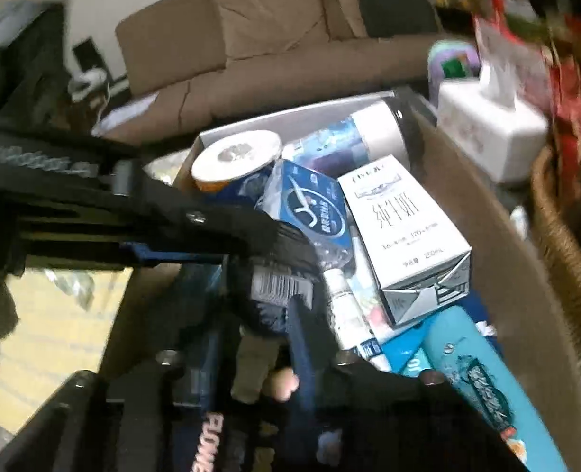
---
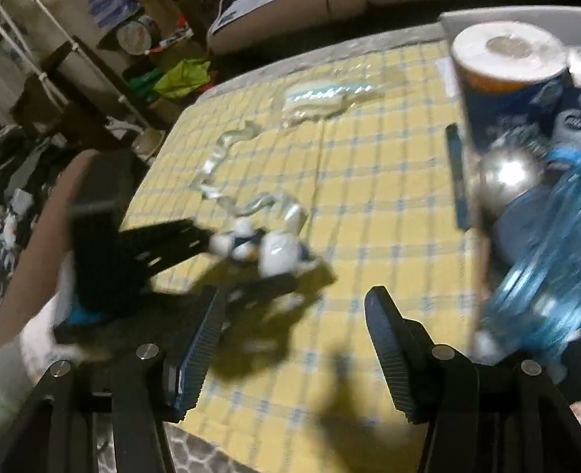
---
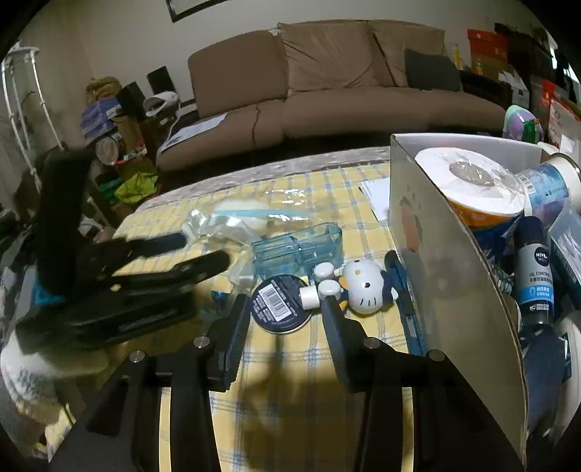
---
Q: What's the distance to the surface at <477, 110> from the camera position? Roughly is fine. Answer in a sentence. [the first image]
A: The camera is separated from the surface at <477, 110> by 29 centimetres.
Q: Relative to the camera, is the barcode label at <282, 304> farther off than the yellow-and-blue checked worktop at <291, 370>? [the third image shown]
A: Yes
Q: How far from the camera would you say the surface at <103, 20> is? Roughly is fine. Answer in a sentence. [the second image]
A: The surface at <103, 20> appears at a camera distance of 126 centimetres.
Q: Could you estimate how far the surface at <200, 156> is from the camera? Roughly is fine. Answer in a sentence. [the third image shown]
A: In camera coordinates, the surface at <200, 156> has a depth of 82 centimetres.
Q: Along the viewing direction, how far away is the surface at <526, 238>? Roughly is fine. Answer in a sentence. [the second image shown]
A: Relative to the camera, the surface at <526, 238> sits at a depth of 12 centimetres.
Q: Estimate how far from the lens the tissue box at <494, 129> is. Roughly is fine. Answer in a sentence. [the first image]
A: Along the camera's viewing axis, the tissue box at <494, 129> is 27 centimetres out.
